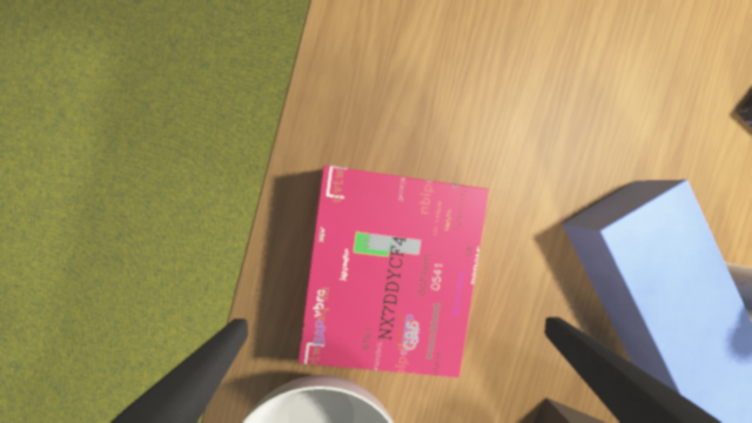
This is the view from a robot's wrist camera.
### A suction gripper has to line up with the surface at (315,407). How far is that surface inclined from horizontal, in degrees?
0°

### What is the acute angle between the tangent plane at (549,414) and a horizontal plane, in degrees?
90°

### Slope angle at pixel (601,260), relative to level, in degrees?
90°

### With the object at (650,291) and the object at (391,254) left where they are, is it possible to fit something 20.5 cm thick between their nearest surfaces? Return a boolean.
False

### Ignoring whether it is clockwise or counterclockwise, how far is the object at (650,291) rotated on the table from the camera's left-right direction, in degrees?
61°

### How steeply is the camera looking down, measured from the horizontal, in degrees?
83°

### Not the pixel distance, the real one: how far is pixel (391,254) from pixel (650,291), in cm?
21.5 cm

